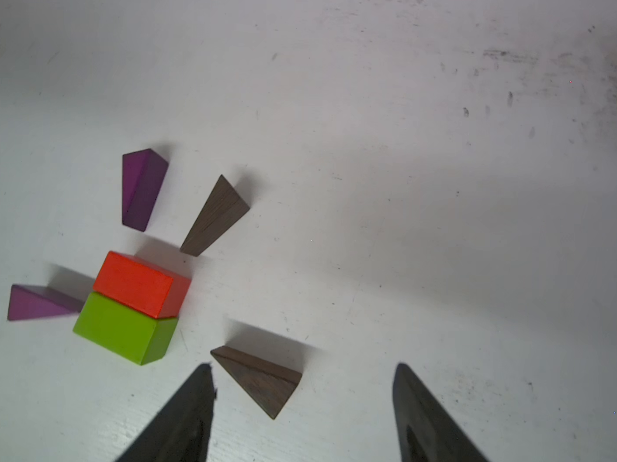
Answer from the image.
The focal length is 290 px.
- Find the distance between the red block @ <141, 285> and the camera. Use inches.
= 8.7
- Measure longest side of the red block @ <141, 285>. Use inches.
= 2.6
